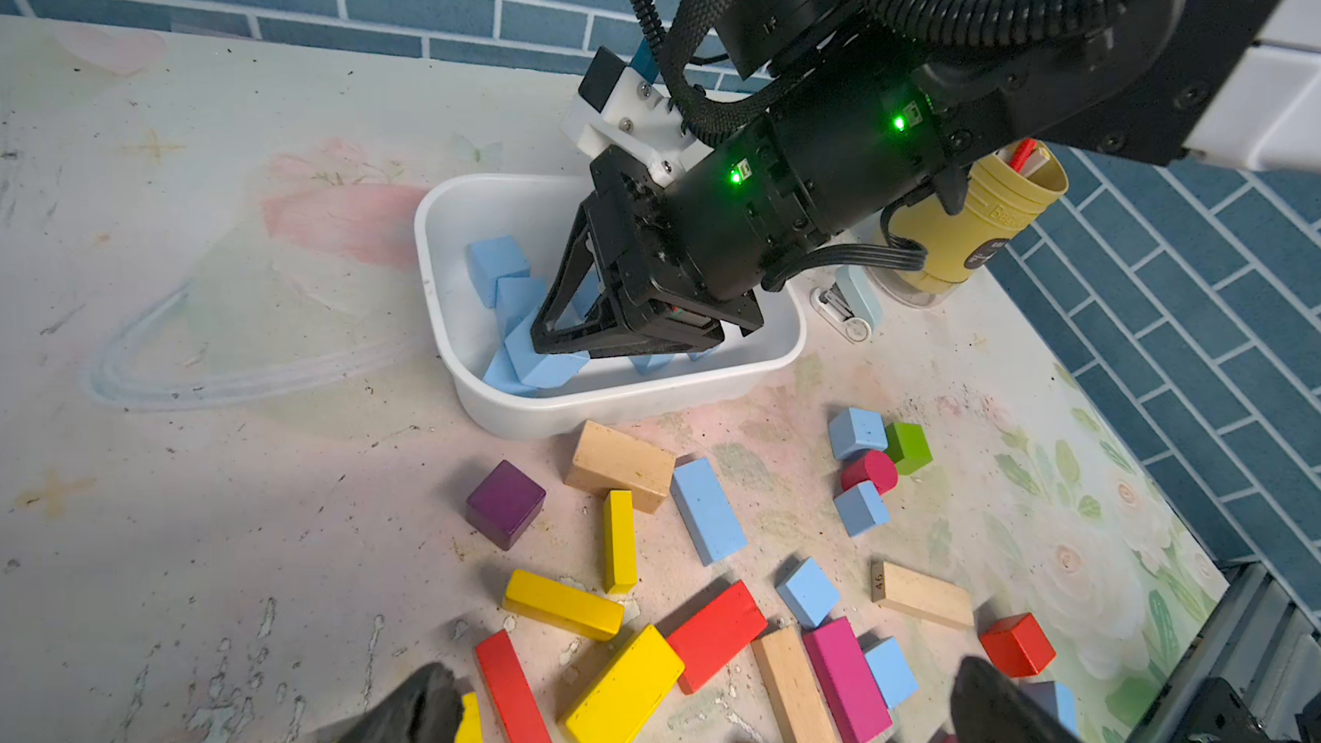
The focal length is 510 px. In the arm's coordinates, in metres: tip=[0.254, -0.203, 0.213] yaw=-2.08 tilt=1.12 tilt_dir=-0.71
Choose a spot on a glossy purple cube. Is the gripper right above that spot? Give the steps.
Glossy purple cube: at (503, 504)
Where the gripper would land: (544, 722)
Offset right in the image ≈ -0.040 m
Offset up in the image ≈ 0.088 m
Image right, in the arm's axes = (cos(yaw), sin(yaw)) = (cos(-2.08), sin(-2.08)) = (-0.487, -0.873)
Image up, in the arm's axes = (-sin(yaw), cos(yaw)) = (0.873, -0.487)
Move = offset right · image right + offset up · image up = -0.040 · (-0.487, -0.873) + 0.088 · (0.873, -0.487) = (0.096, -0.008) m
Goal = tip + move = (0.254, -0.203) + (0.096, -0.008) = (0.350, -0.211) m
Length of the move = √(0.096² + (-0.008)²) = 0.096 m
Lined up (within 0.02 m)? 0.096 ≥ 0.02, so no
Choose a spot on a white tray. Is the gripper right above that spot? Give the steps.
White tray: at (473, 208)
Where the gripper would land: (544, 722)
Offset right in the image ≈ -0.095 m
Offset up in the image ≈ 0.255 m
Image right, in the arm's axes = (cos(yaw), sin(yaw)) = (cos(-2.08), sin(-2.08)) = (-0.487, -0.873)
Image up, in the arm's axes = (-sin(yaw), cos(yaw)) = (0.873, -0.487)
Move = offset right · image right + offset up · image up = -0.095 · (-0.487, -0.873) + 0.255 · (0.873, -0.487) = (0.269, -0.041) m
Goal = tip + move = (0.254, -0.203) + (0.269, -0.041) = (0.523, -0.244) m
Length of the move = √(0.269² + (-0.041)²) = 0.272 m
Lined up (within 0.02 m)? 0.272 ≥ 0.02, so no
